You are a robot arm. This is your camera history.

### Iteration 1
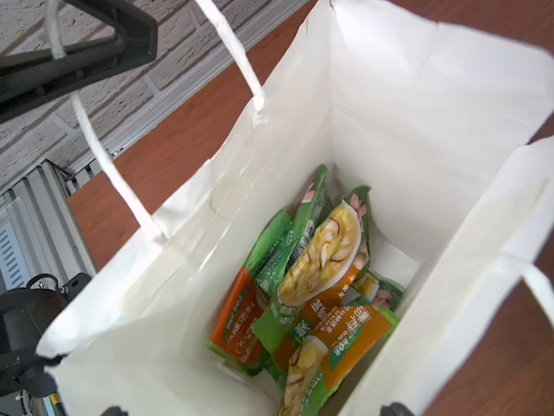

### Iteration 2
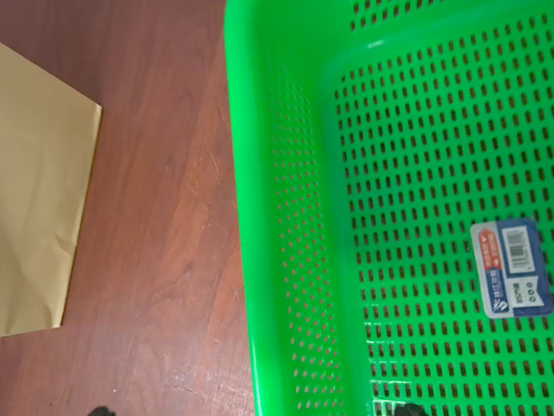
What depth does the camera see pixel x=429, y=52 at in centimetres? 24.5 centimeters
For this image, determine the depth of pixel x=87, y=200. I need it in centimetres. 31.9 centimeters
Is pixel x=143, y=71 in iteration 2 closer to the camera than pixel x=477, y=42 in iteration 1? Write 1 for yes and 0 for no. 0
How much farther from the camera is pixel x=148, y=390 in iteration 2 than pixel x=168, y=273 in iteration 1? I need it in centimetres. 9.6 centimeters
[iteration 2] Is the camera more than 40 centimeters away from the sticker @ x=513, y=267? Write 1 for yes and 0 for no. 0
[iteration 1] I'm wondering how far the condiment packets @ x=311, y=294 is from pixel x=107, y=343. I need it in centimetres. 15.4 centimeters
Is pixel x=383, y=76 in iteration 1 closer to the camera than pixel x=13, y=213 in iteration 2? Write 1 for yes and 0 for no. 1
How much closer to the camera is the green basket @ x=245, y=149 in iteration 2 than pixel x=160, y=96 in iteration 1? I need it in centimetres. 39.2 centimeters
